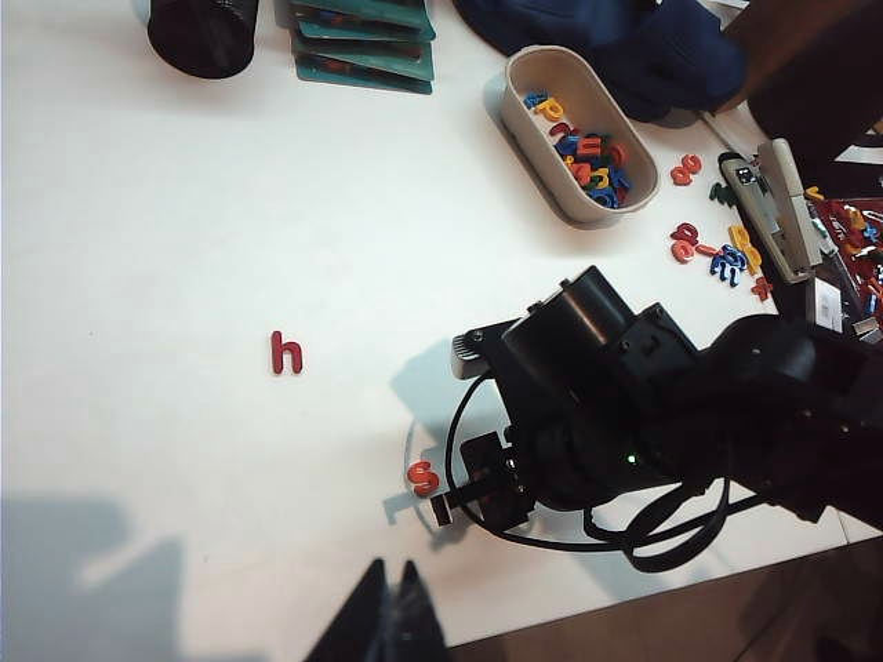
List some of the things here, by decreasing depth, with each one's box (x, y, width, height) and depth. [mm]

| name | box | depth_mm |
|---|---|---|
| grey stapler | [719, 138, 114, 146] | 713 |
| beige plastic container | [501, 46, 158, 177] | 646 |
| dark blue cap | [455, 0, 290, 120] | 637 |
| green package | [292, 30, 141, 51] | 595 |
| green package | [295, 54, 137, 40] | 565 |
| green package | [292, 4, 144, 37] | 548 |
| black mesh cup | [148, 0, 110, 79] | 503 |
| red letter h | [270, 331, 32, 44] | 458 |

